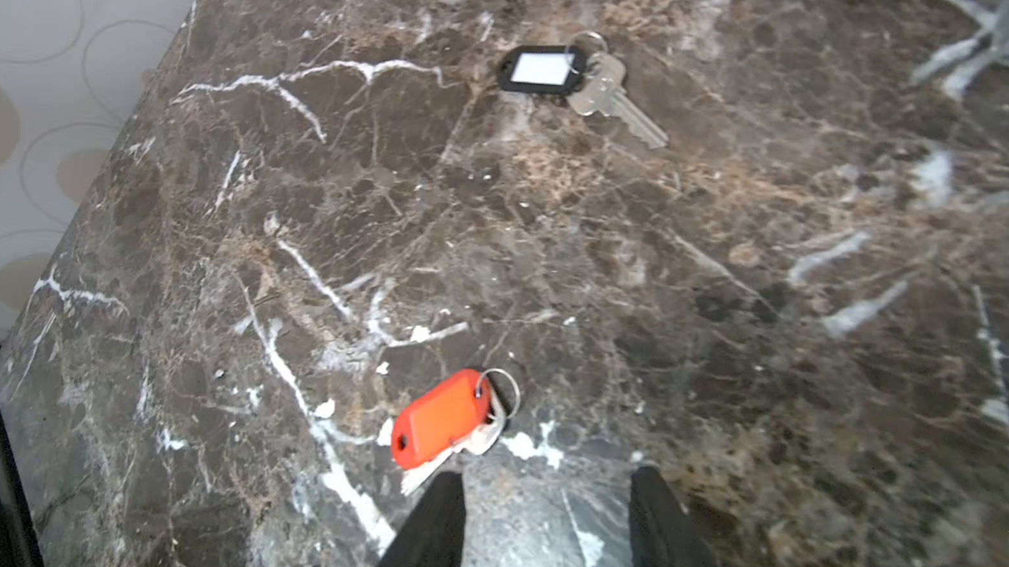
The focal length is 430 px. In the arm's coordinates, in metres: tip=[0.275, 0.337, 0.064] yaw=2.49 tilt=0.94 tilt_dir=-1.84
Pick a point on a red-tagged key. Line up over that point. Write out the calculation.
Red-tagged key: at (445, 418)
Where the gripper would land: (614, 474)
Gap right in the picture: about -0.061 m
Gap up in the picture: about 0.015 m
Picture right, in the arm's axes = (cos(yaw), sin(yaw)) = (cos(2.49), sin(2.49)) = (-0.795, 0.606)
Picture up, in the arm's axes = (-sin(yaw), cos(yaw)) = (-0.606, -0.795)
Move = gap right * picture right + gap up * picture up = -0.061 * (-0.795, 0.606) + 0.015 * (-0.606, -0.795) = (0.039, -0.049) m
New position = tip + move = (0.275, 0.337) + (0.039, -0.049) = (0.314, 0.288) m
Length of the move = sqrt(0.039^2 + (-0.049)^2) = 0.063 m
Lined up before the move (within 0.02 m)? 0.063 >= 0.02, so no
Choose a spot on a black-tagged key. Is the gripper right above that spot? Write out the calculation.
Black-tagged key: at (538, 69)
Where the gripper would land: (614, 474)
Gap right in the picture: about -0.023 m
Gap up in the picture: about 0.154 m
Picture right, in the arm's axes = (cos(yaw), sin(yaw)) = (cos(2.49), sin(2.49)) = (-0.795, 0.606)
Picture up, in the arm's axes = (-sin(yaw), cos(yaw)) = (-0.606, -0.795)
Move = gap right * picture right + gap up * picture up = -0.023 * (-0.795, 0.606) + 0.154 * (-0.606, -0.795) = (-0.075, -0.136) m
New position = tip + move = (0.275, 0.337) + (-0.075, -0.136) = (0.200, 0.201) m
Length of the move = sqrt((-0.075)^2 + (-0.136)^2) = 0.155 m
Lined up (within 0.02 m)? 0.155 >= 0.02, so no
